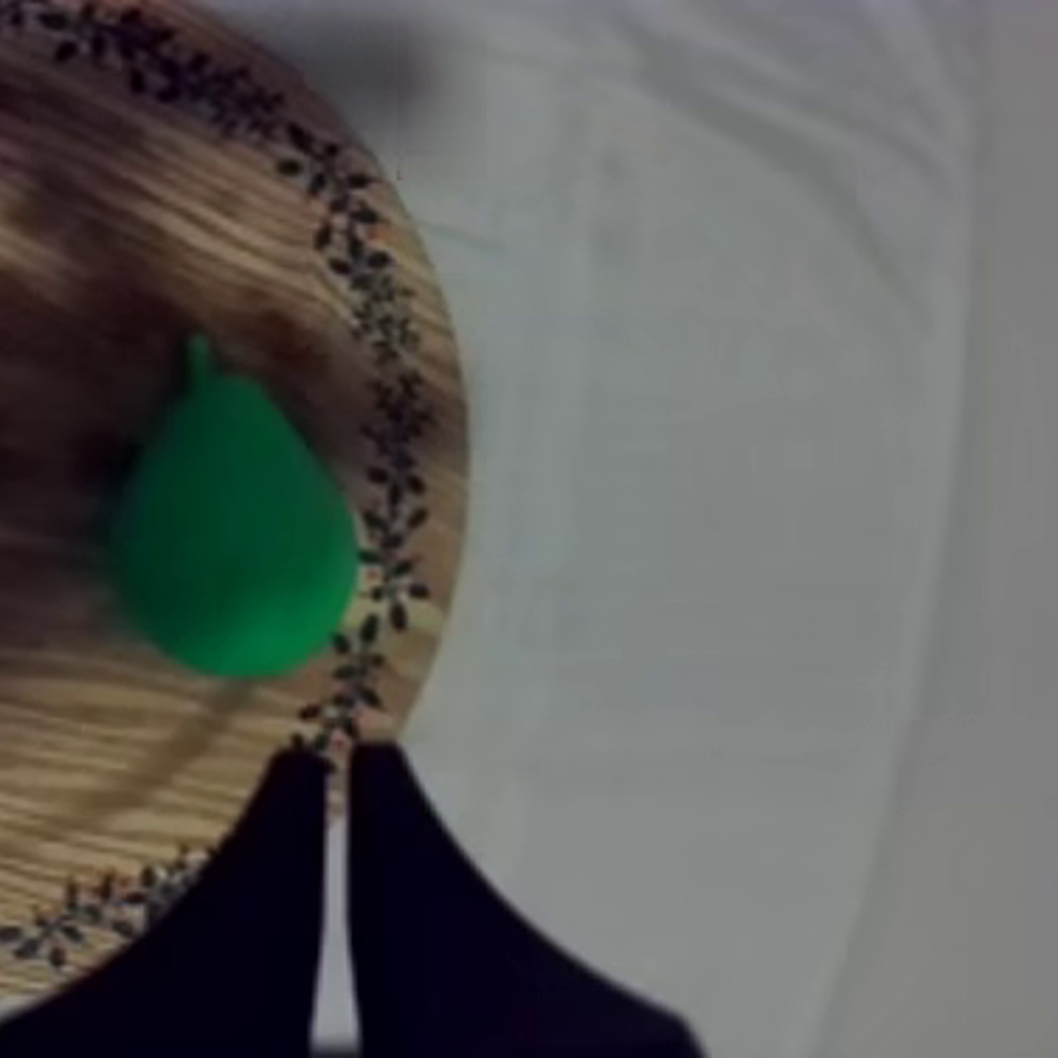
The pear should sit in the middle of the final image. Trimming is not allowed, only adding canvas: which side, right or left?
left
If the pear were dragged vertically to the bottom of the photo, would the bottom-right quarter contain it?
no
